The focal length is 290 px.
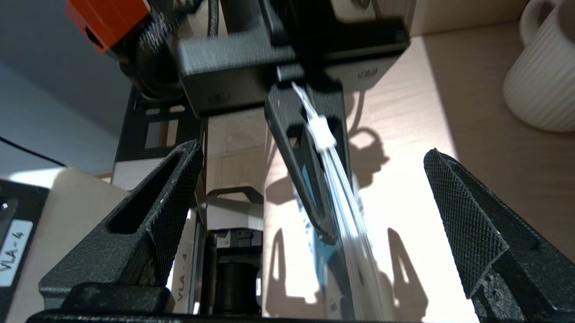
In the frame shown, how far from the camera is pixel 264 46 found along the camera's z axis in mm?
154

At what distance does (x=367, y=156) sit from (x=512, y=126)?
0.496 feet

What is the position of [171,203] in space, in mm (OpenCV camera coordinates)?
(-35, 12, 88)

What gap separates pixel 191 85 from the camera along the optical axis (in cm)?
15.2

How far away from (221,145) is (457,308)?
3.954ft

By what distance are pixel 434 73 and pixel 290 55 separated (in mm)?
262

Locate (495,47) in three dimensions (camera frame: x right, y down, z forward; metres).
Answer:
(0.247, -0.136, 0.342)

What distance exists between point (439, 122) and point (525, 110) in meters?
0.077

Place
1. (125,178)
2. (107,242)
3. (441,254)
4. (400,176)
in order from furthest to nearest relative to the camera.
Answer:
1. (125,178)
2. (400,176)
3. (441,254)
4. (107,242)

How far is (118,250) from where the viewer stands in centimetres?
6.8

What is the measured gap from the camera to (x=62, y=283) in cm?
6.1

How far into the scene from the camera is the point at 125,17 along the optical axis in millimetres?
386

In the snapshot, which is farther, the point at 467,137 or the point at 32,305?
the point at 467,137

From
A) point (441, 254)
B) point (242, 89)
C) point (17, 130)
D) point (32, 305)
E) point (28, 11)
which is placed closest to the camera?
point (242, 89)

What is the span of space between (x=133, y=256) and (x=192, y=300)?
1.288 feet

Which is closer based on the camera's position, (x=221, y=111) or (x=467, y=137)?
(x=221, y=111)

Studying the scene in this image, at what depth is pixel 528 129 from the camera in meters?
0.294

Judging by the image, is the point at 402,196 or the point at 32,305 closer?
the point at 32,305

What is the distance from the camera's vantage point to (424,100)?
333mm

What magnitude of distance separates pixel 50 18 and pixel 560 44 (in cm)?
102.7

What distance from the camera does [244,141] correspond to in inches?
52.17

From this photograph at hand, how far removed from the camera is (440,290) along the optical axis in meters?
0.252

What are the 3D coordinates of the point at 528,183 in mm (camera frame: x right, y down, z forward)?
(229, 21, 273)
